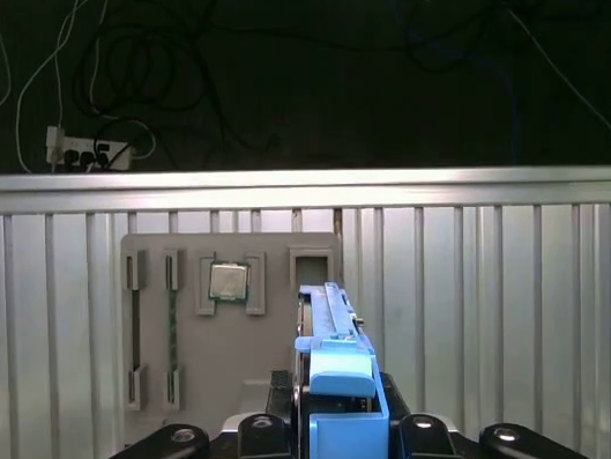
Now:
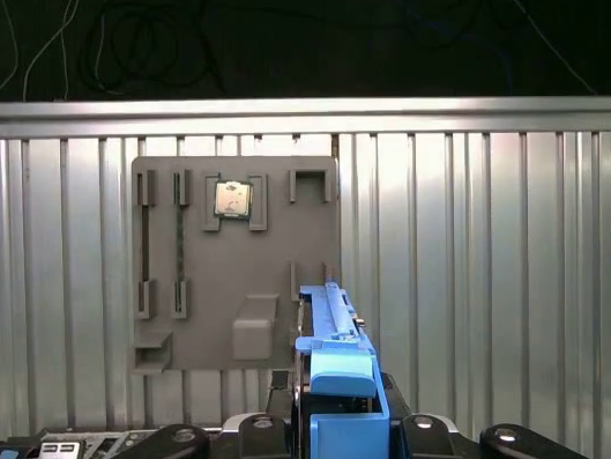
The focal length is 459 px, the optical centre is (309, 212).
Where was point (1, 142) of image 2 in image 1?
out of view
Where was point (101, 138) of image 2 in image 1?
[88, 213]
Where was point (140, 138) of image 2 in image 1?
[130, 213]
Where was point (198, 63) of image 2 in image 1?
[195, 86]
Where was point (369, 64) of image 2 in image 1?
[370, 87]
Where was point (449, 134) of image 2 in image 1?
[459, 208]
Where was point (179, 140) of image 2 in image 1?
[172, 215]
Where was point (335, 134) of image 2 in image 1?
[338, 208]
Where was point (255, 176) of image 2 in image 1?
[253, 256]
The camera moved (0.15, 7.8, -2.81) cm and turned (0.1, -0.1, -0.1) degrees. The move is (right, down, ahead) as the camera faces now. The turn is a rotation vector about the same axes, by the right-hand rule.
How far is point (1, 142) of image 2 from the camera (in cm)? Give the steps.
Same point in image 1: out of view, so can't triangulate
Depth ≈ 46.3 cm
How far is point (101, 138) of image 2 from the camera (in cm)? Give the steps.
Same point in image 1: (88, 213)
Lens distortion: small
Without the rotation = (88, 213) rotated by (-0.1, 0.1, 0.1) degrees = (89, 213)
Parallax in y = 213 − 138 = 75 px
Pixels from centre = 213 − 212 = 1 px
Depth = (focal length × move down − pixels from centre × move ahead) ÷ parallax = (459 × 7.8 − 1 × (-2.81)) ÷ 75 = (3580.2 − (-2.81)) ÷ 75 = 3583.01 ÷ 75 = 47.8 cm
